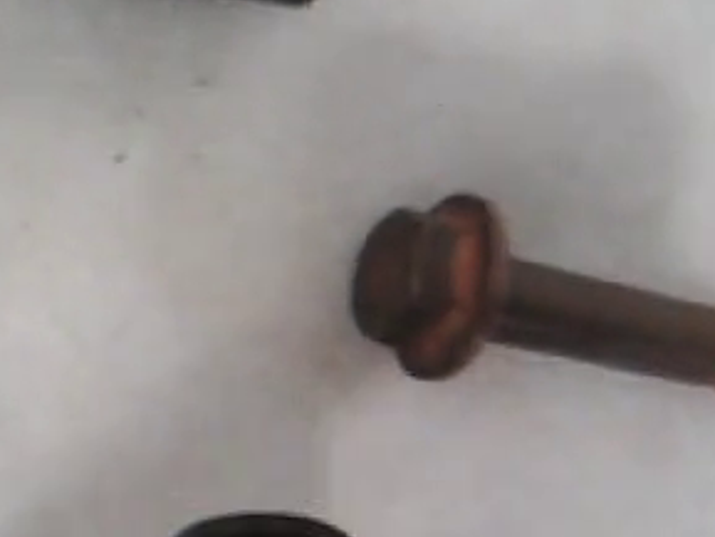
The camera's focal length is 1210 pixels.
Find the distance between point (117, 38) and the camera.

11.2 cm

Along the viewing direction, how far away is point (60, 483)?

11.7 cm

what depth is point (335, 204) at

12.2 cm

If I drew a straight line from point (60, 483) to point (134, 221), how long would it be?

2.7 cm

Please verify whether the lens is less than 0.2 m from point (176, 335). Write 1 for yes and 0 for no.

1

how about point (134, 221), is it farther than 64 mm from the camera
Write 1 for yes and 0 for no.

1

